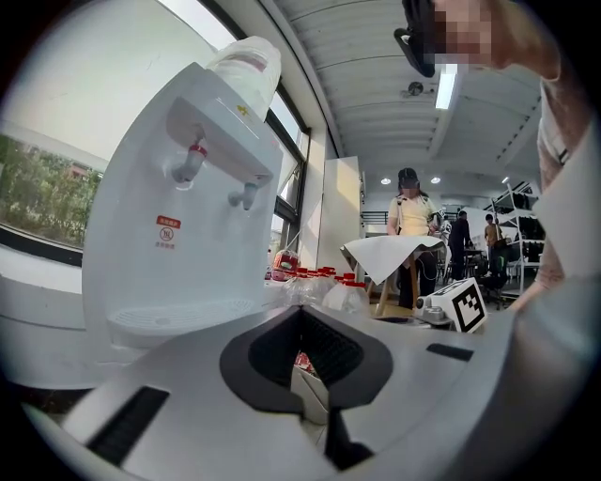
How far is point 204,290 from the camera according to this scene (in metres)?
0.204

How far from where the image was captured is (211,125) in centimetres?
16.3

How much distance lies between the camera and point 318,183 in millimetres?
1658

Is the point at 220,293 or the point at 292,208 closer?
the point at 220,293

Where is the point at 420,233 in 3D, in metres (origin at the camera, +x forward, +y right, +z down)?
(0.982, 1.007, -0.052)

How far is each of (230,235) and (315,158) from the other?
1.882 meters

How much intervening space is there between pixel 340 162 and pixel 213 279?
182.4 centimetres

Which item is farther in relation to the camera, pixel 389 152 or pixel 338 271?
pixel 389 152

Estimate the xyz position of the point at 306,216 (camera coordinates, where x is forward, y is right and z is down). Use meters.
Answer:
(1.644, 0.079, -0.270)

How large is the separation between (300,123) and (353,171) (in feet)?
3.802

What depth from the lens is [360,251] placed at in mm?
730

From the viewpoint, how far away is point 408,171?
1001 mm

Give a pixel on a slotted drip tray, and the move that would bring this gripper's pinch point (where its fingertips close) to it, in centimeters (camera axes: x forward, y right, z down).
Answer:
(178, 316), offset (3.3, -17.0, 5.0)

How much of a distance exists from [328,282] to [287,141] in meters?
1.525

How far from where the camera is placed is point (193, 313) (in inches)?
6.57

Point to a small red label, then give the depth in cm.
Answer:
(167, 229), 15.5 cm

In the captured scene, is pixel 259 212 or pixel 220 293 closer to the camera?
pixel 220 293

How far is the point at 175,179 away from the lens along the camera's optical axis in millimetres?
157

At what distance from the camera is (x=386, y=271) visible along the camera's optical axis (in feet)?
1.977
